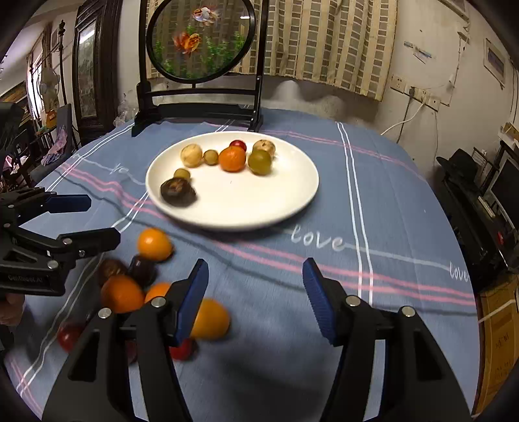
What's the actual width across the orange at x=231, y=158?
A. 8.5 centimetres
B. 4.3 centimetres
B.
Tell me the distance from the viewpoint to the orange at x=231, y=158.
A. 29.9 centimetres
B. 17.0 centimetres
A.
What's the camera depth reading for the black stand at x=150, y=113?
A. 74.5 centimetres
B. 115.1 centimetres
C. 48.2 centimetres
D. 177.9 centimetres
C.
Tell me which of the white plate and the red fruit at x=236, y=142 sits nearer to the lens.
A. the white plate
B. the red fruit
A.
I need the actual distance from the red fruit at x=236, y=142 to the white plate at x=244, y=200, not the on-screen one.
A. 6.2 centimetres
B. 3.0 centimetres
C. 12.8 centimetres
C.
